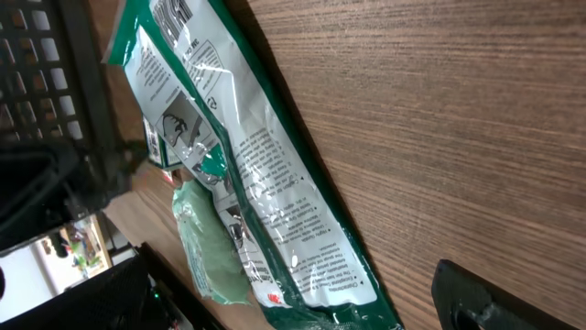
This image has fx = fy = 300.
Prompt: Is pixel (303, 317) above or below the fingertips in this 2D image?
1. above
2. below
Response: 2.

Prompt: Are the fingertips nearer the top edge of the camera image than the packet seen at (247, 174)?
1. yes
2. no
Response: 2.

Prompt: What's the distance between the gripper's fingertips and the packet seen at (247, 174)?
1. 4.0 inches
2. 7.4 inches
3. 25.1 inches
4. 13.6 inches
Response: 1.

